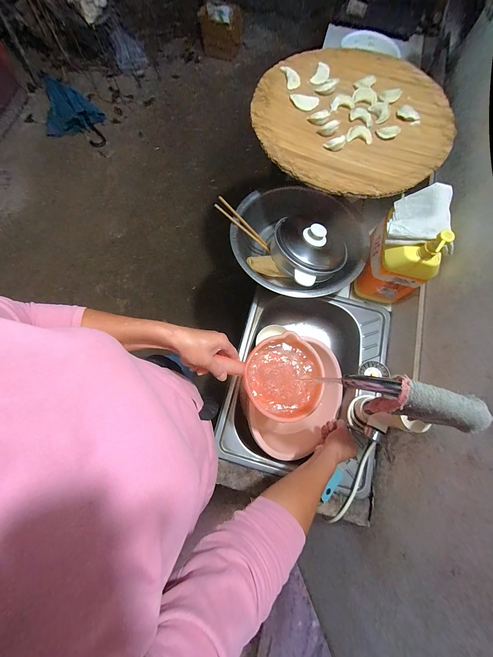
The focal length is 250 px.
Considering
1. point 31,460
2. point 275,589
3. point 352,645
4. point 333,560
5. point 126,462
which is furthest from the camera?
point 333,560

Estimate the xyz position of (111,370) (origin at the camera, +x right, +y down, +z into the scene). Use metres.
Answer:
(-0.138, 0.043, 0.253)

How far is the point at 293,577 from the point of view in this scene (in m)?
1.185

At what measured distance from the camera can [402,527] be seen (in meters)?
0.511

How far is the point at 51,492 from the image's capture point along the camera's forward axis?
6.55 inches

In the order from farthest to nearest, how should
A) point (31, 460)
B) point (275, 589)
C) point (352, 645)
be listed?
1. point (352, 645)
2. point (275, 589)
3. point (31, 460)

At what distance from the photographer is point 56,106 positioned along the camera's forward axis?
5.598ft

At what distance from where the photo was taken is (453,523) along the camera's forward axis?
16.22 inches

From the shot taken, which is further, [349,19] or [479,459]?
[349,19]

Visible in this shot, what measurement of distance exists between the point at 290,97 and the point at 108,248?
137.1 centimetres

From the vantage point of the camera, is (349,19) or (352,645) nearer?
(352,645)

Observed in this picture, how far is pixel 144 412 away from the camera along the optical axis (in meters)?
0.250

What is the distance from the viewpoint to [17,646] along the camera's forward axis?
4.73 inches

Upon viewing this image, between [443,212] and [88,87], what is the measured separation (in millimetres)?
2637

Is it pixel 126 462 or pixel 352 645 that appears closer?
pixel 126 462

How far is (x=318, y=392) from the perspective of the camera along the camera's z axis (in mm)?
535

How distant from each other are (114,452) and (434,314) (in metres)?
0.691

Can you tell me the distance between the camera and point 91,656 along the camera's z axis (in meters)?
0.137

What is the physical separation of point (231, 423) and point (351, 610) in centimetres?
49.9

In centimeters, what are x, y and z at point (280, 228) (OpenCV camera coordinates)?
(9.9, -28.8, 71.2)

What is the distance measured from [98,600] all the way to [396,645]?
2.074ft

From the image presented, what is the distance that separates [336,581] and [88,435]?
0.809m

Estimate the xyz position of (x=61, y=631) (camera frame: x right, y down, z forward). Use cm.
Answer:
(-10.0, 16.4, 13.4)
